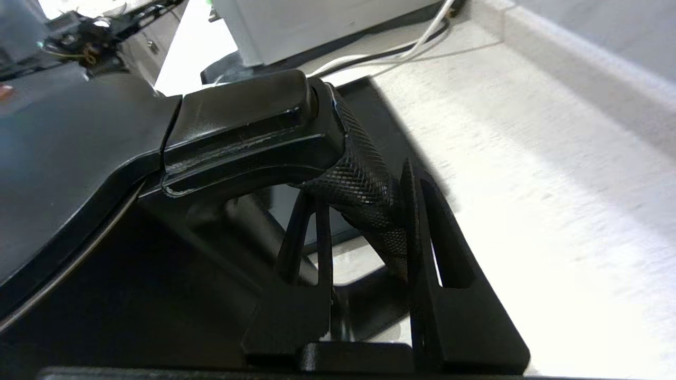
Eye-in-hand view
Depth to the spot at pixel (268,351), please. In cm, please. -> 6.6
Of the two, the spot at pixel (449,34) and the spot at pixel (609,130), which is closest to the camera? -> spot at pixel (609,130)
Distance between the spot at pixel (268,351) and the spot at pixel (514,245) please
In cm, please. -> 24.6
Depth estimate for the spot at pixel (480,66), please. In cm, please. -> 44.0
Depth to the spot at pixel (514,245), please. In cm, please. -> 26.2
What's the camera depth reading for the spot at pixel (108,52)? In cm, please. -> 125.8
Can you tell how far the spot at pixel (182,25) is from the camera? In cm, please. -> 95.5
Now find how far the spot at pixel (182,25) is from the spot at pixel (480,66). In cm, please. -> 86.5
